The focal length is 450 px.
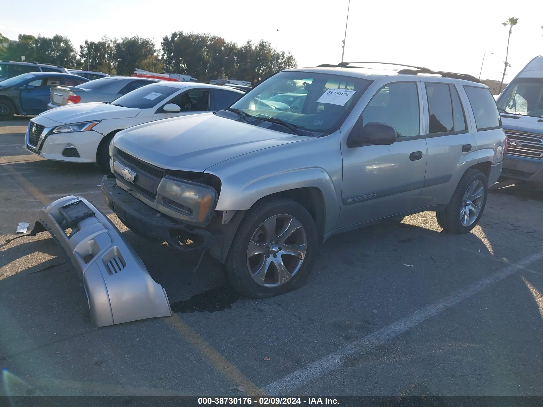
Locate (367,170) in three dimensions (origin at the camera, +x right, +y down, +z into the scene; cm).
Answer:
(88, -30, 414)

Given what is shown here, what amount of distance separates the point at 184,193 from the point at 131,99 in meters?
5.38

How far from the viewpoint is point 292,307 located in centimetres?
363

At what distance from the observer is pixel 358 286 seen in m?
4.14

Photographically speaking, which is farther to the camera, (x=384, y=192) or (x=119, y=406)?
(x=384, y=192)

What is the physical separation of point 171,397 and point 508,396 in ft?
6.74

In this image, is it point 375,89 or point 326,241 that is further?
point 326,241

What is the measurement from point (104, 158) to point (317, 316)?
16.5 ft

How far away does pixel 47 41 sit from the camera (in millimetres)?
78375

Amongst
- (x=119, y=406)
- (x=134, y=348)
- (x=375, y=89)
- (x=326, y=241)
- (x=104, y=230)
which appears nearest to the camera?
(x=119, y=406)

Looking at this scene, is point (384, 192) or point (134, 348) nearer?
point (134, 348)

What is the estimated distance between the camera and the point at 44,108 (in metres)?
13.5

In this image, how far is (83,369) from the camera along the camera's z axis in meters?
2.67

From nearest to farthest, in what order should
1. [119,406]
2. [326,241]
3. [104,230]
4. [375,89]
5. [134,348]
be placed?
1. [119,406]
2. [134,348]
3. [104,230]
4. [375,89]
5. [326,241]

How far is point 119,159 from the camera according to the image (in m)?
4.06

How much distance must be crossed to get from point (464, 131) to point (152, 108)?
499cm

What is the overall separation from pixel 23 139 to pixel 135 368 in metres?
9.26

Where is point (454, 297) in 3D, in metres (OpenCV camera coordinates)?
(1.66, 0.86, 4.09)

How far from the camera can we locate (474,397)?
276 centimetres

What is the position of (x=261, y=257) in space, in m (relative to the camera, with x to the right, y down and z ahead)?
(-0.08, 0.43, 3.64)

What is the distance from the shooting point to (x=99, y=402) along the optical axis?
2432 mm

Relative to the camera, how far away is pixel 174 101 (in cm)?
783

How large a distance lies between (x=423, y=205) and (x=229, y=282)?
2.59 m
